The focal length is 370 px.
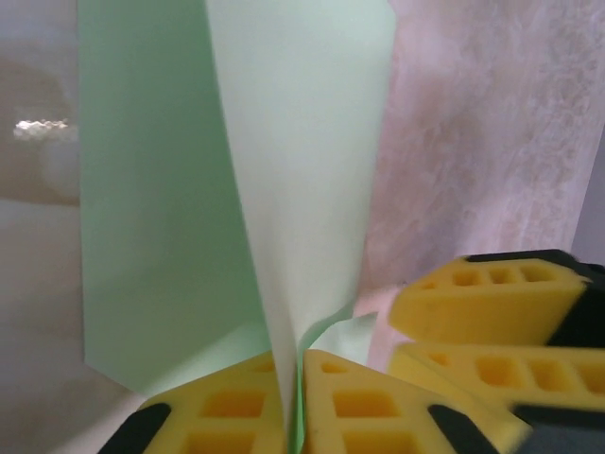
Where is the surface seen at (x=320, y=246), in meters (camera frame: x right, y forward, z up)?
(0.008, 0.125, -0.005)

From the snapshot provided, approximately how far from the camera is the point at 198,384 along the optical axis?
71mm

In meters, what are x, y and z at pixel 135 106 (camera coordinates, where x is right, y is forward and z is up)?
(-0.032, 0.073, 0.024)

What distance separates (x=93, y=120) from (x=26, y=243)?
25 millimetres

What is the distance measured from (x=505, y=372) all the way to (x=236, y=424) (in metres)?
0.07

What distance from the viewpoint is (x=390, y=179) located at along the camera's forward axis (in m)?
0.14

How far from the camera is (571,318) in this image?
116 mm

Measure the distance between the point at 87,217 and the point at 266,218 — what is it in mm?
46

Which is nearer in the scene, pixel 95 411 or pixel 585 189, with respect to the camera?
pixel 95 411

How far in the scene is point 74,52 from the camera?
64 mm

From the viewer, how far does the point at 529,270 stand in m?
0.12

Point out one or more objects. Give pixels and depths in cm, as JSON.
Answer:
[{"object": "paper", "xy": [294, 152], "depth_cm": 10.7}]

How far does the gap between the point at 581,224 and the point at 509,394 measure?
0.55 meters

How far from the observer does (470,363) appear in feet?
0.30

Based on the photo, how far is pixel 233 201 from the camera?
0.313 ft

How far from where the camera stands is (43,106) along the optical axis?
6.3 centimetres

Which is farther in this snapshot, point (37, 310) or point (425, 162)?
point (425, 162)
